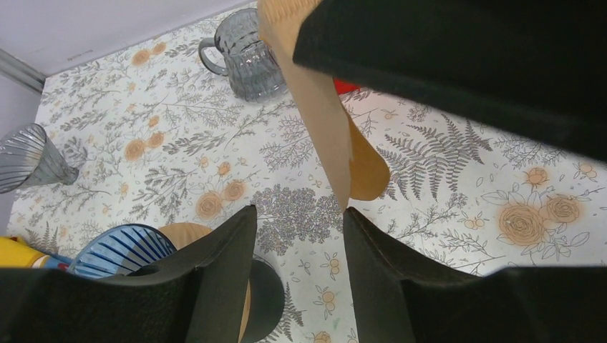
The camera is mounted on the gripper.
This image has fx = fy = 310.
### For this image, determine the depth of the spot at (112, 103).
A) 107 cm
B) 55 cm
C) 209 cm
B) 55 cm

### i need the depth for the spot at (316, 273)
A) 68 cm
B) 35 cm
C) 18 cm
B) 35 cm

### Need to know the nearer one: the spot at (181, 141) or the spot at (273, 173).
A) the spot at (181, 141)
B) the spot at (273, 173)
B) the spot at (273, 173)

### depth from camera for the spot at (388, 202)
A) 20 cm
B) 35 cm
B) 35 cm

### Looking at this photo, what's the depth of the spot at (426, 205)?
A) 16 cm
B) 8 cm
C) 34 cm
C) 34 cm

